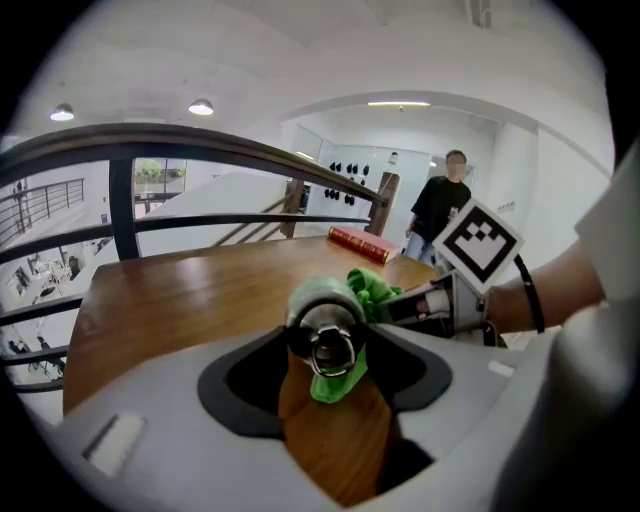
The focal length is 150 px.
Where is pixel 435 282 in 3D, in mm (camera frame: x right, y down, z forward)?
(109, 27, 124)

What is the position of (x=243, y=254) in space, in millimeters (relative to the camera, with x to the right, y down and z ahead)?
(-193, 1, 341)

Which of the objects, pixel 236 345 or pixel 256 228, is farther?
pixel 256 228

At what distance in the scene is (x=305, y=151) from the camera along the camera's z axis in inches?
123.67

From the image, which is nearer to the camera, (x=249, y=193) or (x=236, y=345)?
(x=236, y=345)

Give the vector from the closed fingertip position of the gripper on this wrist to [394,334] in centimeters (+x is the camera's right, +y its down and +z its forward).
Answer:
(3.7, -0.3, -2.7)

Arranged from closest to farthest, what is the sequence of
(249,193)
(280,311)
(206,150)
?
(280,311) < (206,150) < (249,193)

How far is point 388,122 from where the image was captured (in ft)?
8.202

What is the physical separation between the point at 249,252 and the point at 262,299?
0.176m

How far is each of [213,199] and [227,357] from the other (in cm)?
200.8

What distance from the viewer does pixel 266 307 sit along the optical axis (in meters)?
0.213

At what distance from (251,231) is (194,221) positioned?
170.8 cm

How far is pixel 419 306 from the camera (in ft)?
0.438

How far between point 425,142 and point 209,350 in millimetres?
3816

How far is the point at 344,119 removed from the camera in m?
2.963

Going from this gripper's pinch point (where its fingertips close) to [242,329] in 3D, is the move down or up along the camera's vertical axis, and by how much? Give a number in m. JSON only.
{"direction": "down", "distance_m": 0.042}

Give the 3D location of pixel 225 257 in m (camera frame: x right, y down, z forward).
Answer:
(-0.221, 0.007, 0.307)

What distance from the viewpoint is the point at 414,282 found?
42.4 centimetres

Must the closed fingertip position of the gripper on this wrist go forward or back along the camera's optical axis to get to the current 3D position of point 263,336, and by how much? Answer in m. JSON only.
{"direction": "back", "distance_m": 0.023}

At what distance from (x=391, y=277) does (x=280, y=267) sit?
317mm

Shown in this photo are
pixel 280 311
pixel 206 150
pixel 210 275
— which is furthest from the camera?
pixel 206 150

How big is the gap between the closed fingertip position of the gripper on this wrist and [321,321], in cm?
1.2

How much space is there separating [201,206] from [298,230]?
2.146m

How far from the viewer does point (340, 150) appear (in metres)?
3.391

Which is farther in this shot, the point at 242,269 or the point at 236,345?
the point at 242,269

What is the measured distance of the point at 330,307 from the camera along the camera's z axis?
105 mm

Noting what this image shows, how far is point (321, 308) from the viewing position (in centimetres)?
10.5
